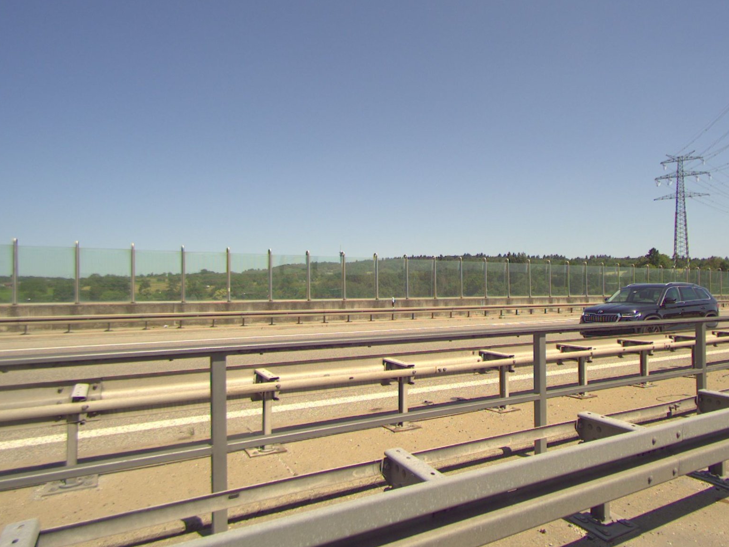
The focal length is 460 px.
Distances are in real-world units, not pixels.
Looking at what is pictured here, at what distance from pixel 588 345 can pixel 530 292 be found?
27.6 metres

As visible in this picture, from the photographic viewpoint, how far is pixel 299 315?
24.2 meters

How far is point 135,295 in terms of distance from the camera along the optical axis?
21033mm

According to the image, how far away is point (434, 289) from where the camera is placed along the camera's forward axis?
92.1ft

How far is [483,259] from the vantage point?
29826mm

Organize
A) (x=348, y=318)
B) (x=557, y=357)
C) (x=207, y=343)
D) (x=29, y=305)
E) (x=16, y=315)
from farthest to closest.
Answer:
(x=348, y=318) > (x=29, y=305) > (x=16, y=315) > (x=207, y=343) > (x=557, y=357)

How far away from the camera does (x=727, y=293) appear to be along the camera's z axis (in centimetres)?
4400

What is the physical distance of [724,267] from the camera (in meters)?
44.4

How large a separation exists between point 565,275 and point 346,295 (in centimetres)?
1768

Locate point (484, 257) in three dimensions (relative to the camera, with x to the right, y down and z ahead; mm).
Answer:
(7884, -992, 29946)

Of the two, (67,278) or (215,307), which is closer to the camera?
(67,278)

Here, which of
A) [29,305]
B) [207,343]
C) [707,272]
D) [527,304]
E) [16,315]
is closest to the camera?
[207,343]

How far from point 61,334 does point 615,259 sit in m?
36.4

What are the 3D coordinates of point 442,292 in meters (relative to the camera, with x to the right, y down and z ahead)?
(4.85, 1.16, 28.38)

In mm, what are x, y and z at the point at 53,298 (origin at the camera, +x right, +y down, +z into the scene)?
(-12573, 973, 19774)

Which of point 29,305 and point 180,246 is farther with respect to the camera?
point 180,246

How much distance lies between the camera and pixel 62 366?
9.60m

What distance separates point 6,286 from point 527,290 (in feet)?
92.4

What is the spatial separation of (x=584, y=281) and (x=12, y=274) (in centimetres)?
3400

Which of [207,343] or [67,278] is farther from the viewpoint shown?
[67,278]

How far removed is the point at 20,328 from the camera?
1884cm

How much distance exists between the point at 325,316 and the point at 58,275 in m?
11.7

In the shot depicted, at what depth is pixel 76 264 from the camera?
20.1 meters
